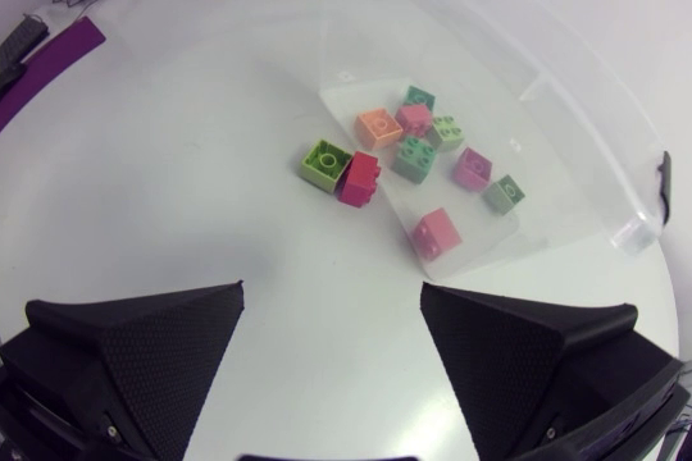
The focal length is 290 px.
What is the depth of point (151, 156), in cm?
23.2
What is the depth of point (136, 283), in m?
0.184
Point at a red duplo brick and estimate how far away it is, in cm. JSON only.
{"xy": [365, 170], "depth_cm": 22.2}
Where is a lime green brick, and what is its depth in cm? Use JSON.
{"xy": [326, 161], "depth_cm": 23.8}
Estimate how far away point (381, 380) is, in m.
0.186
